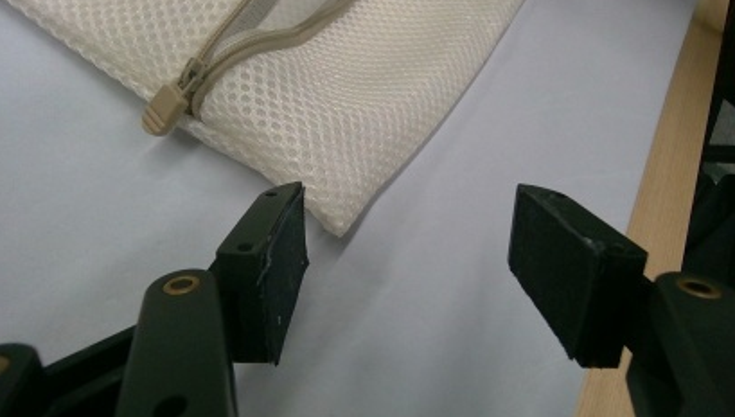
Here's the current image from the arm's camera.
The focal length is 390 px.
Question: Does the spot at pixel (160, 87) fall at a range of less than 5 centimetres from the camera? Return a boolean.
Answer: False

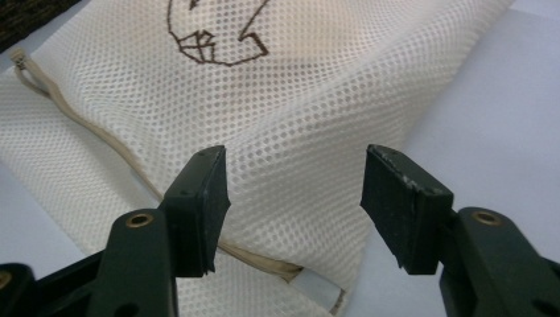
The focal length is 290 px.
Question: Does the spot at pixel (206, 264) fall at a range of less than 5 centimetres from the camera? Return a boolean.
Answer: False

